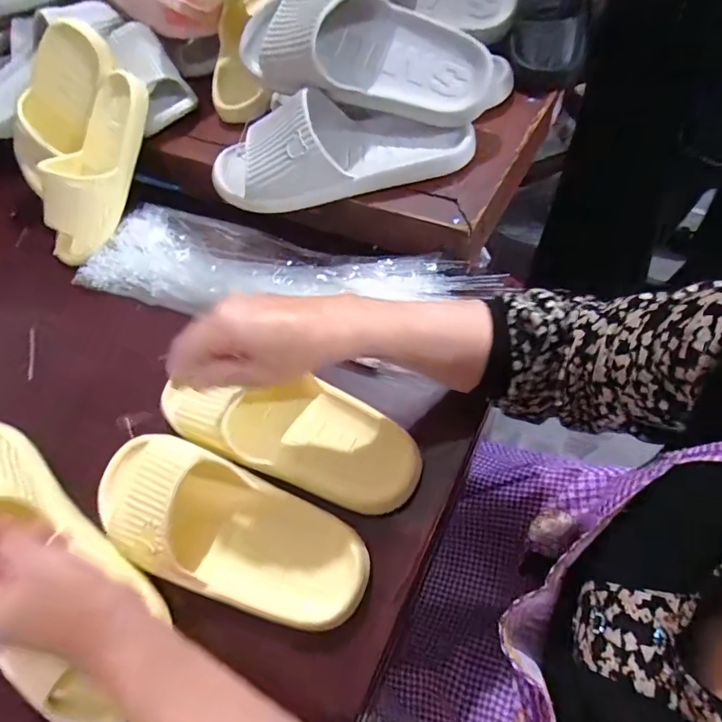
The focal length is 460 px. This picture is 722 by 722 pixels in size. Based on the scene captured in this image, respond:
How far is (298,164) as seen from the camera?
0.454 meters

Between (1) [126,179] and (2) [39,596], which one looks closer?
(2) [39,596]

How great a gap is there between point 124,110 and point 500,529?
708 millimetres

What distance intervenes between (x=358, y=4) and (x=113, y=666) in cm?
57.7

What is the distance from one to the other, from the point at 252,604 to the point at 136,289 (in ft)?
1.291

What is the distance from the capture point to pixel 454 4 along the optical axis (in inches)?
21.31

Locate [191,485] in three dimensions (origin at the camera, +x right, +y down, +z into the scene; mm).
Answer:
(-157, 116, 425)

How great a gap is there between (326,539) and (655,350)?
0.273 metres

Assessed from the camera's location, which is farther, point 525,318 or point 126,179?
point 126,179

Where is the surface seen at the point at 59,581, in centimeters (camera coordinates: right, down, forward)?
(-18.2, 13.3, 27.6)

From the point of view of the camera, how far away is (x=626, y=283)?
129.1 centimetres

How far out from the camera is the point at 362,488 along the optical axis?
0.395 m

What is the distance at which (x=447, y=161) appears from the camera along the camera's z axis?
1.524ft

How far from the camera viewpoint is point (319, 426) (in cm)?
42.3

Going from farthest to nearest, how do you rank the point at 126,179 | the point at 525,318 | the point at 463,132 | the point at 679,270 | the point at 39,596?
the point at 679,270, the point at 126,179, the point at 463,132, the point at 525,318, the point at 39,596

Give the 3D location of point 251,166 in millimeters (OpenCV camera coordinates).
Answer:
(-115, -204, 482)

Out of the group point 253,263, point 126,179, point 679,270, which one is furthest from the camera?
point 679,270

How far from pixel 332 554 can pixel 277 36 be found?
1.651 feet

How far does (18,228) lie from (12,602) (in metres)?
0.654

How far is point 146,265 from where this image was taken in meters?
0.569

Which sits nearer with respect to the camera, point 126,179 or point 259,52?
point 259,52

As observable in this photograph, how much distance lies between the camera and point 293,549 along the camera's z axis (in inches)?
14.82

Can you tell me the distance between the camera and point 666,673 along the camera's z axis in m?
0.218
